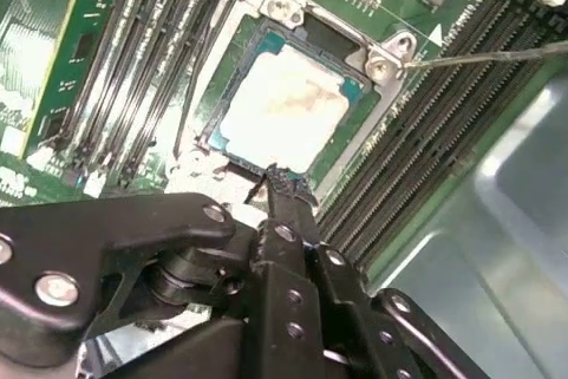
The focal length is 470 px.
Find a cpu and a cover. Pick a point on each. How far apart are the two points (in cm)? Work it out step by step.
Cpu: at (284, 106), depth ≈ 18.9 cm
Cover: at (266, 14), depth ≈ 17.3 cm
Gap in the image plane ≈ 3.1 cm
Depth gap = 18.9 − 17.3 = 1.6 cm
Distance = √(gap in the image plane² + depth gap²) = √(3.1² + 1.6²) = 3.5 cm
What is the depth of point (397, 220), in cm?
22.8
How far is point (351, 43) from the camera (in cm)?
18.2
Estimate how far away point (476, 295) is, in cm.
18.6
